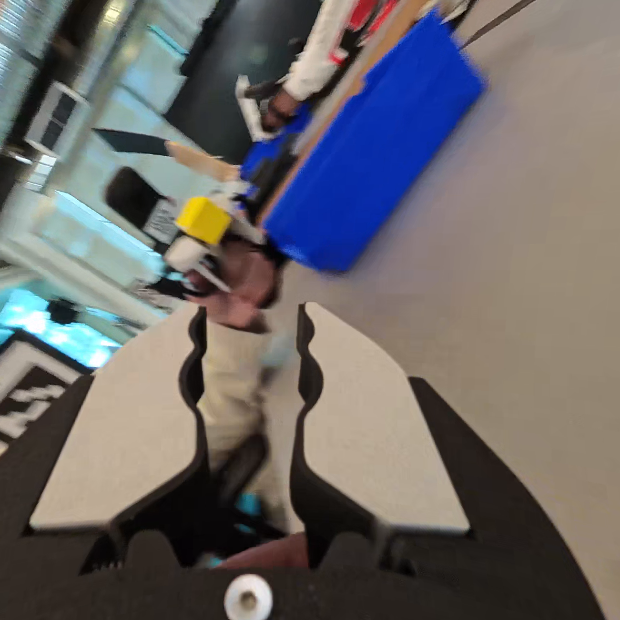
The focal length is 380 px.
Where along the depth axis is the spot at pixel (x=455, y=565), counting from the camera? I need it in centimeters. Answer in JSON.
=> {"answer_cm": 5.8}
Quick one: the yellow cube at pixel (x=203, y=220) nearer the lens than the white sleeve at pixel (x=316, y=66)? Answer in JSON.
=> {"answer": true}
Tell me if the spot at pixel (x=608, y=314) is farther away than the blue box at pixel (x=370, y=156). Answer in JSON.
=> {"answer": false}
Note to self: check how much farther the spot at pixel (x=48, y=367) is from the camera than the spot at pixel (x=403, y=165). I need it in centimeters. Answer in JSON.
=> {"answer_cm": 17.4}
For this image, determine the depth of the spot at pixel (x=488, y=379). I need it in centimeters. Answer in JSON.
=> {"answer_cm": 22.6}
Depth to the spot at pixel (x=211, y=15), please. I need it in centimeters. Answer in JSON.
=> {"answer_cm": 339.4}
